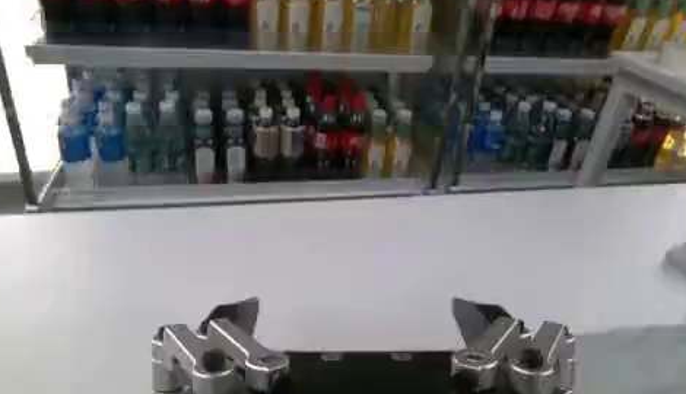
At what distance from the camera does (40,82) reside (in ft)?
5.022

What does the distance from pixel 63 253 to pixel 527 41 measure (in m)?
1.225

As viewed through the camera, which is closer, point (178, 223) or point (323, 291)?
point (323, 291)

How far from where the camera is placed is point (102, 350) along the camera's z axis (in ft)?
0.861

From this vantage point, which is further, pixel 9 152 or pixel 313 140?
pixel 9 152

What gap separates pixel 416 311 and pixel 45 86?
164.9 centimetres

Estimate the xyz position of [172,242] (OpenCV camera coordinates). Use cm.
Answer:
(-12.5, 3.4, 35.0)

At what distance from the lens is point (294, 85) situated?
130.7 cm

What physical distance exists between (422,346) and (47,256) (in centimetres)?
25.7

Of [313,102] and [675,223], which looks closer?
[675,223]

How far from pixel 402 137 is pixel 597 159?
0.492 metres

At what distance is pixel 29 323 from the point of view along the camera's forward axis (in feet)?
0.896

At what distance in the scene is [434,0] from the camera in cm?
114.3

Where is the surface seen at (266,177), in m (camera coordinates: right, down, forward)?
(-0.195, -0.050, 1.215)

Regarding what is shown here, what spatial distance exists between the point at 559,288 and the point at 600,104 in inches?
51.01

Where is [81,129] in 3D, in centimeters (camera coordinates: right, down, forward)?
(-58.8, -15.2, 105.6)

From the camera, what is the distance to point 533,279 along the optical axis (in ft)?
1.177

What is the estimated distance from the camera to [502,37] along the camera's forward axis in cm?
123.2

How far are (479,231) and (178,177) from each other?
36.35 inches

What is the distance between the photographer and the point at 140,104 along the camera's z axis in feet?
3.524

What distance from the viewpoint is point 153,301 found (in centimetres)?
29.9

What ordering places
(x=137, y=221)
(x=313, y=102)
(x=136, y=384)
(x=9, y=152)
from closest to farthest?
(x=136, y=384), (x=137, y=221), (x=313, y=102), (x=9, y=152)

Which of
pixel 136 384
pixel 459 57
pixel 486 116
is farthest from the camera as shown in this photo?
pixel 486 116
